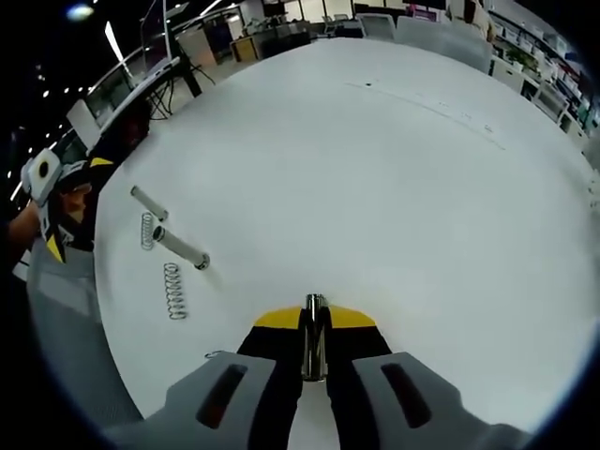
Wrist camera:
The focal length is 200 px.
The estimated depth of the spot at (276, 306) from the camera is 131 millimeters.
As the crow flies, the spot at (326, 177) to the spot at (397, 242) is 87 millimeters.
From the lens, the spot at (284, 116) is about 259 millimeters away.
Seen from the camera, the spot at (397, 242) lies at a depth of 138 millimeters.
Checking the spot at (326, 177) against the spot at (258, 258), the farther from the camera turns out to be the spot at (326, 177).
